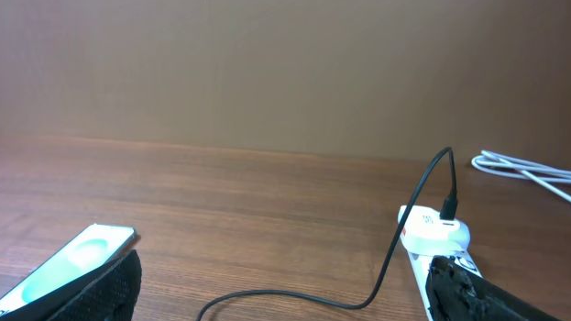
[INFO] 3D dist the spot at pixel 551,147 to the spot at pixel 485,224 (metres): 0.307
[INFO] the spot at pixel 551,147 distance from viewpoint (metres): 0.590
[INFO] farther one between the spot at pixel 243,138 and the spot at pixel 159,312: spot at pixel 243,138
